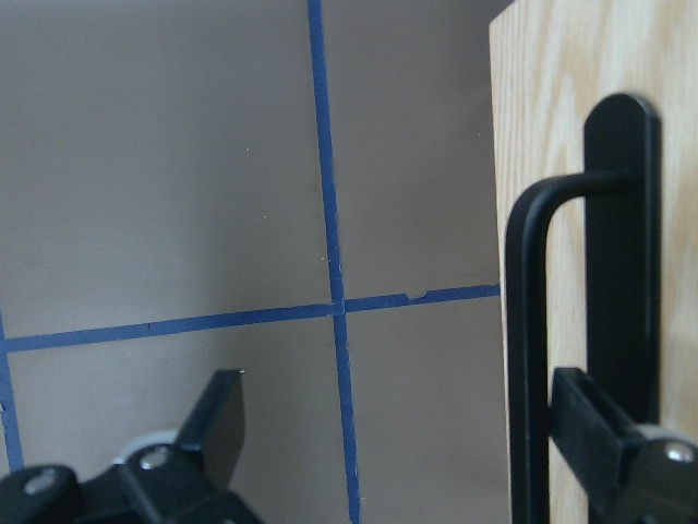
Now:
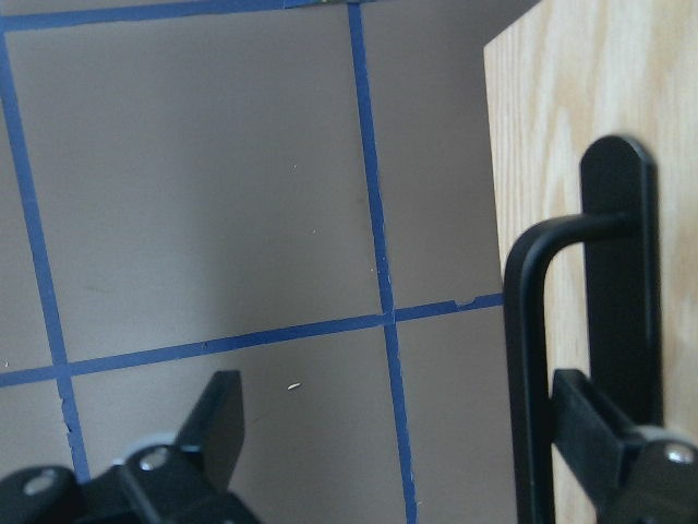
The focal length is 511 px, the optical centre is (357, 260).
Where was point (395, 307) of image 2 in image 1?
[345, 297]
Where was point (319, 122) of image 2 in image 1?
[274, 107]
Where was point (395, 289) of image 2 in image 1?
[346, 279]
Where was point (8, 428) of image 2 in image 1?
out of view
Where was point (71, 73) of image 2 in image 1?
[22, 43]
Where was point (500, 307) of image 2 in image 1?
[452, 301]
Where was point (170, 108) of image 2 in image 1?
[122, 84]
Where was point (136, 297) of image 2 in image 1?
[79, 275]
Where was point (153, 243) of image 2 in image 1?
[98, 221]
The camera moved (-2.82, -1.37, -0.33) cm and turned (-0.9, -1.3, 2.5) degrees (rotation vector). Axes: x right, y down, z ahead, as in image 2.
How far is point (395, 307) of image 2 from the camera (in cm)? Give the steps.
In image 1: (345, 297)
Lens distortion: small
Without the rotation = (345, 297) rotated by (0.9, 1.3, -2.5) degrees = (358, 289)
Parallax in x = 358 - 395 = -37 px
Pixels from centre = 358 - 357 = 1 px
Depth = (focal length · move right - pixels from centre · move ahead) / parallax = (511 · (-2.82) - 1 · (-0.33)) / (-37) = (-1441.02 - (-0.33)) / (-37) = -1440.69 / (-37) = 38.9 cm
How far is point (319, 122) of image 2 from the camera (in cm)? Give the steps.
In image 1: (274, 107)
Lens distortion: small
Without the rotation = (274, 107) rotated by (0.9, 1.3, -2.5) degrees = (279, 102)
Parallax in x = 279 - 319 = -40 px
Pixels from centre = 279 - 357 = -78 px
Depth = (focal length · move right - pixels from centre · move ahead) / parallax = (511 · (-2.82) - (-78) · (-0.33)) / (-40) = (-1441.02 - 25.74) / (-40) = -1466.76 / (-40) = 36.7 cm
